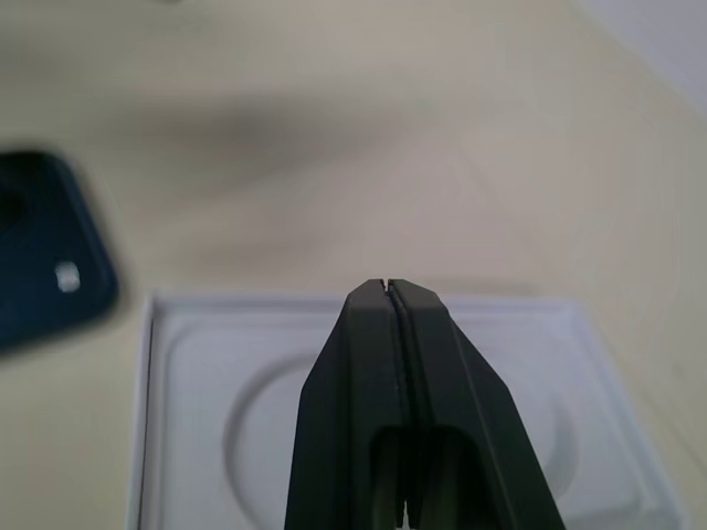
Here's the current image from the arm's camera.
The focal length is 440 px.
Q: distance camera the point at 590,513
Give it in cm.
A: 13.5 cm
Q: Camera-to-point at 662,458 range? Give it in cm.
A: 15.6 cm
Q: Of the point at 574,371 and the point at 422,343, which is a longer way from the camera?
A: The point at 574,371
